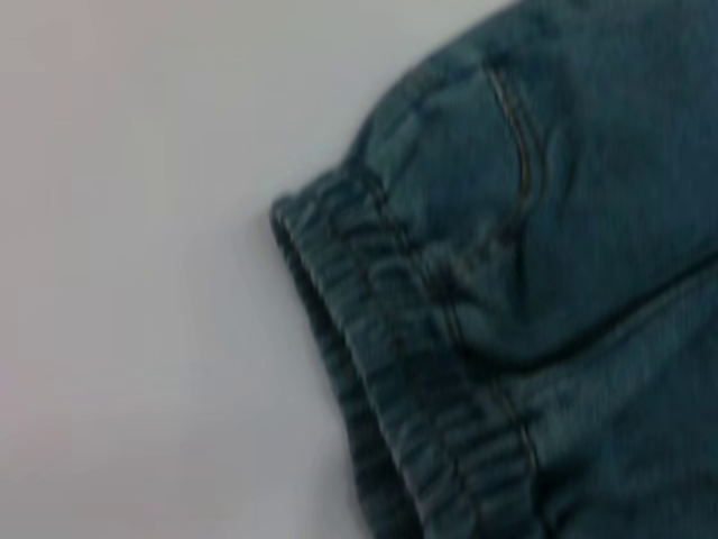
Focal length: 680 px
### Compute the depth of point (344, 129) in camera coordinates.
approximately 32.2 cm

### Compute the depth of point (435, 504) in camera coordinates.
approximately 25.2 cm

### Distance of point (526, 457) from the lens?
approximately 25.5 cm

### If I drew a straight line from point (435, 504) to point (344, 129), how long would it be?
approximately 17.1 cm

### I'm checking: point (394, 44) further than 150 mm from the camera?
yes

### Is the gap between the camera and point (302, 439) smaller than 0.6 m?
yes

